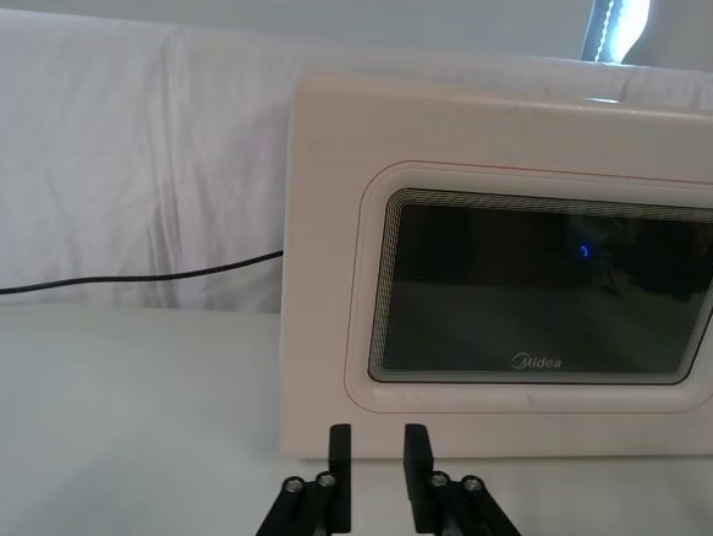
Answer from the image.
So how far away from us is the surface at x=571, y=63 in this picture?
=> From the lens, the surface at x=571, y=63 is about 22.6in away.
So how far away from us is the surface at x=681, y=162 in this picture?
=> From the lens, the surface at x=681, y=162 is about 10.7in away.
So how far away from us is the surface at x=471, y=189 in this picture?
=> From the lens, the surface at x=471, y=189 is about 10.4in away.
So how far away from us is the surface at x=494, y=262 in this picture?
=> From the lens, the surface at x=494, y=262 is about 11.4in away.
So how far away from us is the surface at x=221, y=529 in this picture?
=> From the lens, the surface at x=221, y=529 is about 11.3in away.
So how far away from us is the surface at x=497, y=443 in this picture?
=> From the lens, the surface at x=497, y=443 is about 13.1in away.
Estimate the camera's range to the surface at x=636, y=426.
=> Seen from the camera, the surface at x=636, y=426 lies at a depth of 13.5in.
